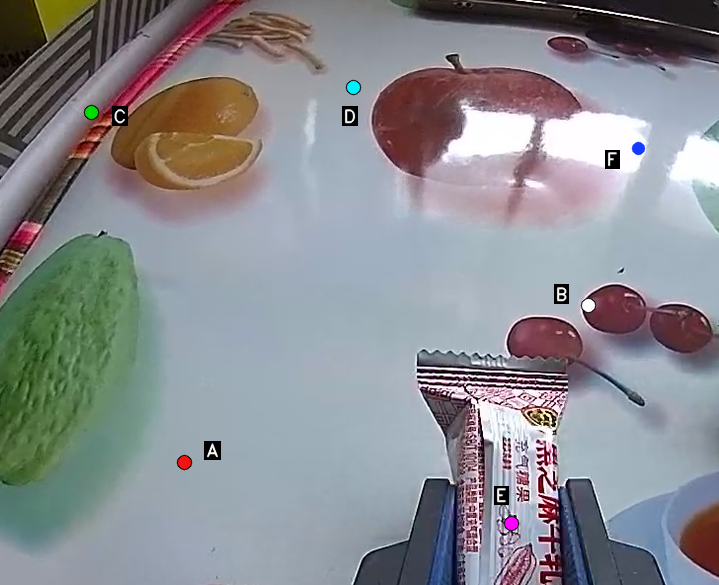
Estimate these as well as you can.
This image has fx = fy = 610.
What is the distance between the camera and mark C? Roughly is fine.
Approx. 277 mm.

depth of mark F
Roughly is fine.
Approx. 208 mm.

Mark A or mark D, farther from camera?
Mark D.

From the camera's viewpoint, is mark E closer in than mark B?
Yes.

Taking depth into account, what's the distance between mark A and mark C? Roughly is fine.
Approx. 204 mm.

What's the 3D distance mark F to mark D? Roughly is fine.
Approx. 118 mm.

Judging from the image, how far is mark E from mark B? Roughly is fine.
Approx. 84 mm.

